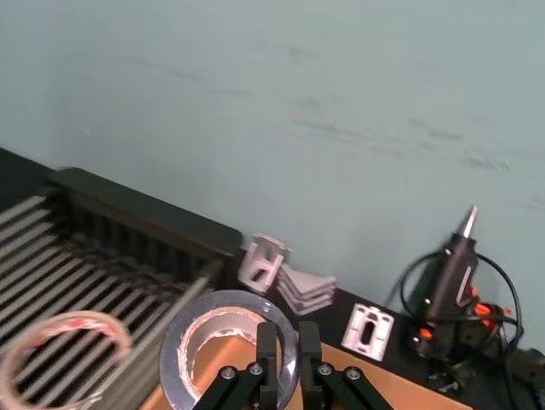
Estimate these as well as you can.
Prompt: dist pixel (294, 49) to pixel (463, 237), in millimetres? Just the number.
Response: 205

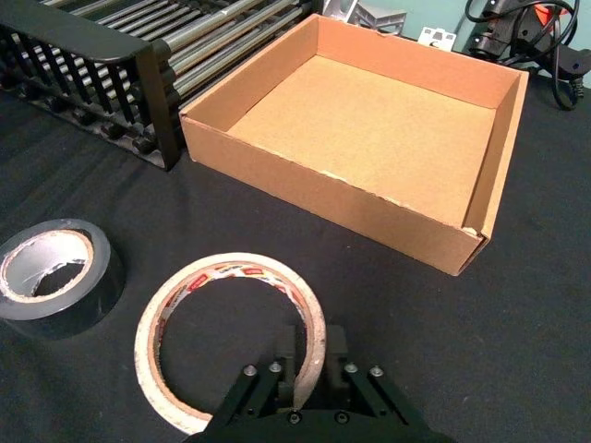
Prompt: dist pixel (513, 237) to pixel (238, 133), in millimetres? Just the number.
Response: 211

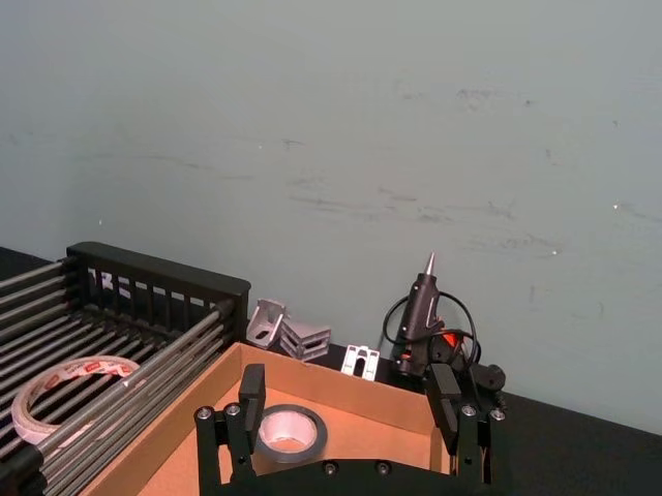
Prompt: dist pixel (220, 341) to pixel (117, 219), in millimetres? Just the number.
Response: 281

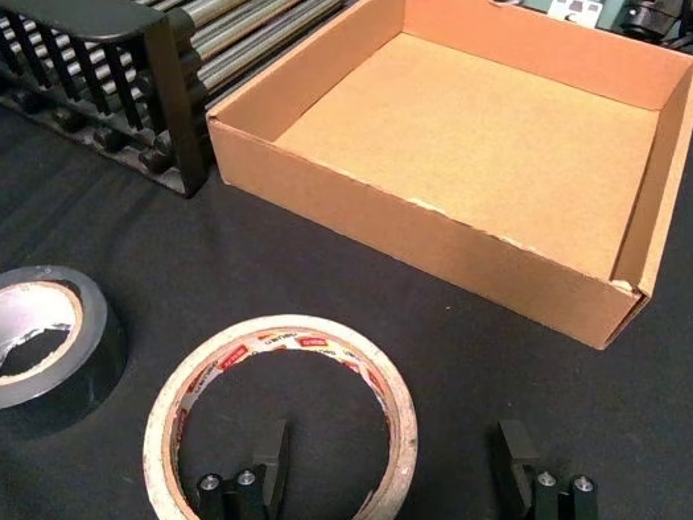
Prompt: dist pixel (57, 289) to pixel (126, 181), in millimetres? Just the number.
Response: 90

